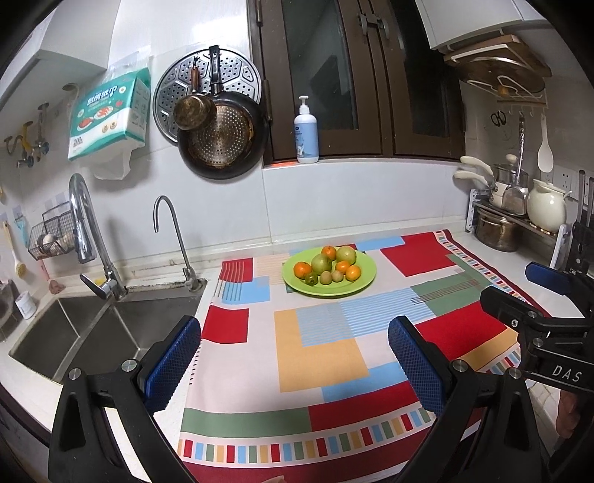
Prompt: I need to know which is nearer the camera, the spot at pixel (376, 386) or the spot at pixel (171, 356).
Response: the spot at pixel (171, 356)

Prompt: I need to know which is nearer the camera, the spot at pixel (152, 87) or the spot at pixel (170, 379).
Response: the spot at pixel (170, 379)

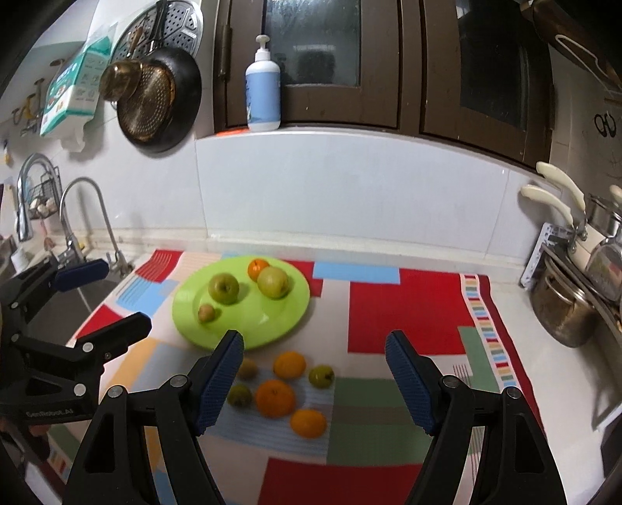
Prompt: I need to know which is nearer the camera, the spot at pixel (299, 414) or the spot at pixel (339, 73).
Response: the spot at pixel (299, 414)

